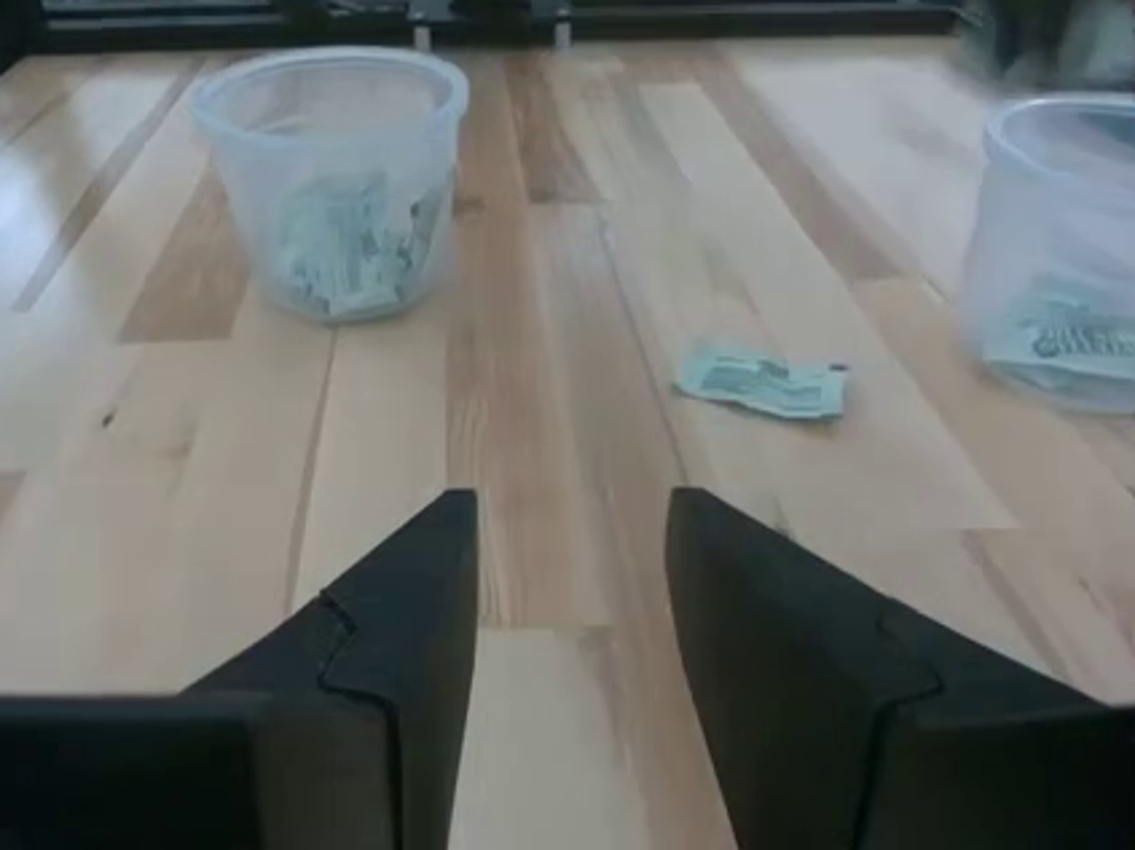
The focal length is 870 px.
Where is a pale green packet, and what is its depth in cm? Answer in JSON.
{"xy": [731, 376], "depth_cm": 32.6}
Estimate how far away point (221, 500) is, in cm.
27.8
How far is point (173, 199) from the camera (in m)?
0.460
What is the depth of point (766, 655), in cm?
7.6
